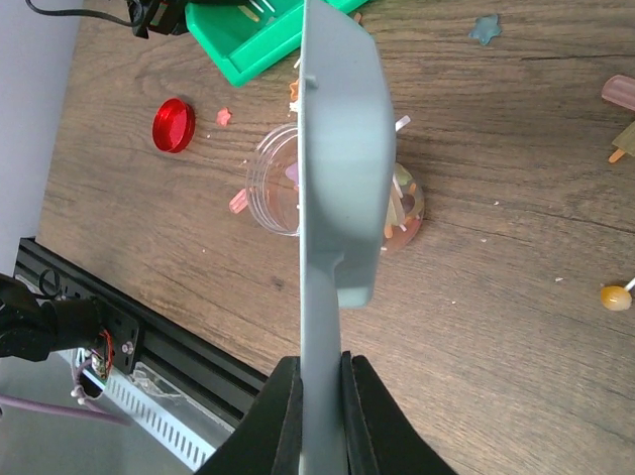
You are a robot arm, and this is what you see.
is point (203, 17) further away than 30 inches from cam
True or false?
false

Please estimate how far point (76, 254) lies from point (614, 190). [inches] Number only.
25.6

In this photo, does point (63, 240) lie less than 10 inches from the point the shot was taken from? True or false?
false

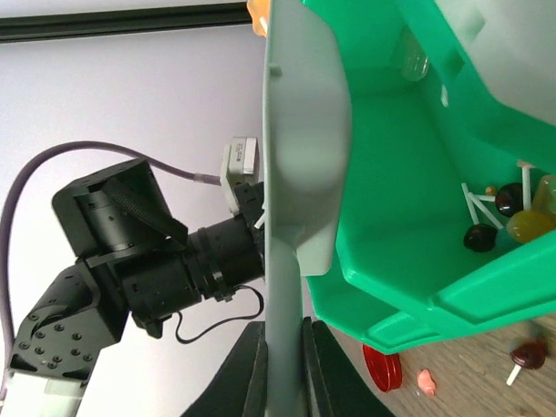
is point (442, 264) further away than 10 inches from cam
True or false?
false

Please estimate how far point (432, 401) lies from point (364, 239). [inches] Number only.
7.6

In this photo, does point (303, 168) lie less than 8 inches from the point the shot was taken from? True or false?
true

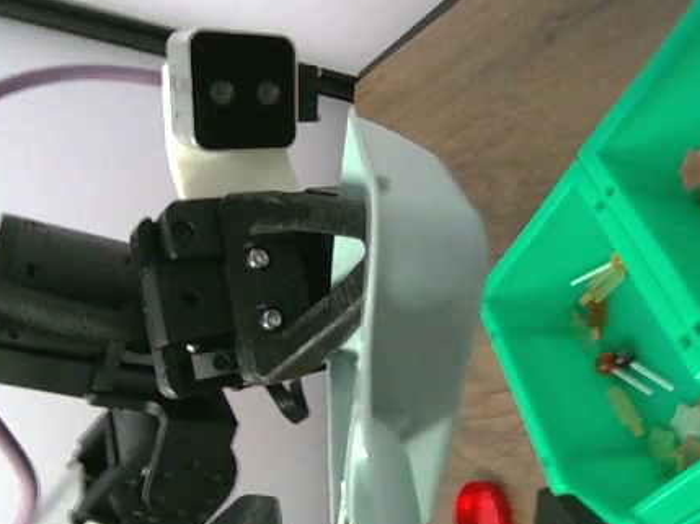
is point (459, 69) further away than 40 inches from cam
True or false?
false

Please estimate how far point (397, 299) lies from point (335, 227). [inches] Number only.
3.1

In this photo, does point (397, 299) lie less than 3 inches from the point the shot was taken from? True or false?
false

